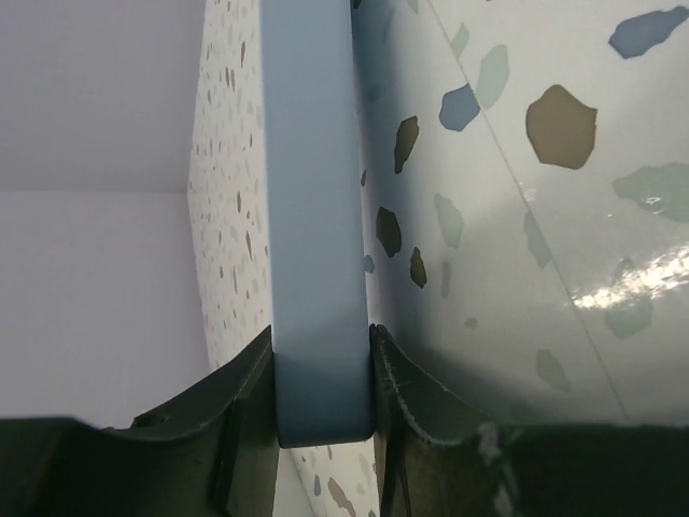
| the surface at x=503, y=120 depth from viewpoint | 0.098 m |
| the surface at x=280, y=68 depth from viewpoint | 0.123 m |
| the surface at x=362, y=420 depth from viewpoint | 0.114 m |
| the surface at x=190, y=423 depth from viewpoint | 0.067 m |
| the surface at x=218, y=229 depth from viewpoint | 0.465 m |
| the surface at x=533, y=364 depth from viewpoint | 0.096 m |
